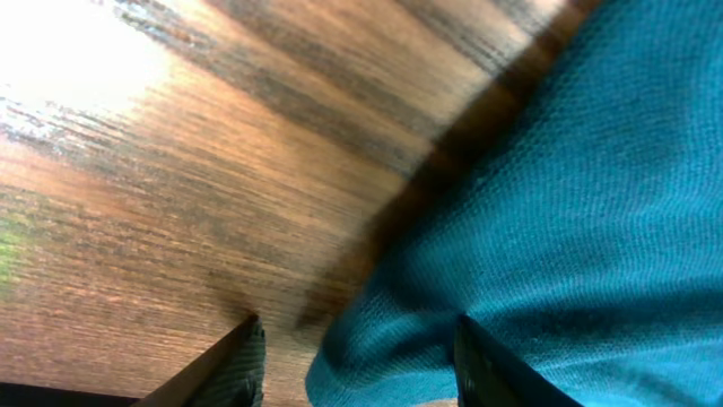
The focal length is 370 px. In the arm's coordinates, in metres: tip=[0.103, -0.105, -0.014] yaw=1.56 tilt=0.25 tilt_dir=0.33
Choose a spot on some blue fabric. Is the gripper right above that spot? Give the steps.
Blue fabric: at (568, 248)
Where the gripper would land: (358, 333)
Gap right in the image ≈ 0.048 m
Gap up in the image ≈ 0.028 m
Image right, in the arm's axes = (cos(yaw), sin(yaw)) = (cos(1.56), sin(1.56)) = (0.011, 1.000)
Image up, in the arm's axes = (-sin(yaw), cos(yaw)) = (-1.000, 0.011)
Move = gap right × image right + gap up × image up = 0.048 × (0.011, 1.000) + 0.028 × (-1.000, 0.011) = (-0.027, 0.048) m
Target = tip + move = (0.103, -0.105) + (-0.027, 0.048) = (0.076, -0.057) m
Length of the move = √((-0.027)² + 0.048²) = 0.055 m
Lined up (within 0.02 m)? 0.055 ≥ 0.02, so no
